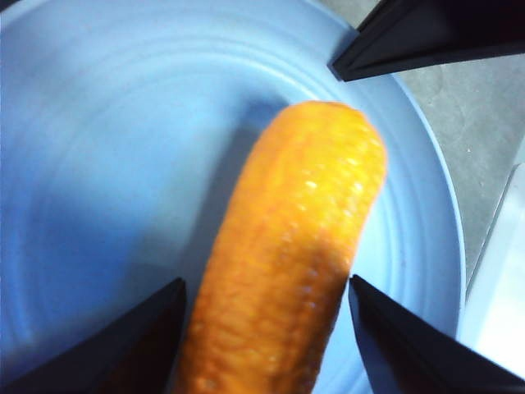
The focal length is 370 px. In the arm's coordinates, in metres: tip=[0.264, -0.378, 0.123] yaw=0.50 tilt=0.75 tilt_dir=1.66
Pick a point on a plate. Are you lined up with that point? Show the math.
Plate: at (139, 103)
Going straight down, the gripper lands at: (271, 287)
Offset right in the image ~ -0.047 m
Offset up in the image ~ 0.066 m
Image right, in the arm's axes = (cos(yaw), sin(yaw)) = (cos(0.50), sin(0.50)) = (0.878, 0.479)
Image up, in the arm's axes = (-sin(yaw), cos(yaw)) = (-0.479, 0.878)
Move = offset right * image right + offset up * image up = -0.047 * (0.878, 0.479) + 0.066 * (-0.479, 0.878) = (-0.073, 0.035) m
New position = tip + move = (0.264, -0.378) + (-0.073, 0.035) = (0.191, -0.343) m
Length of the move = sqrt((-0.073)**2 + 0.035**2) = 0.081 m
Lined up (within 0.02 m)? 0.081 >= 0.02, so no
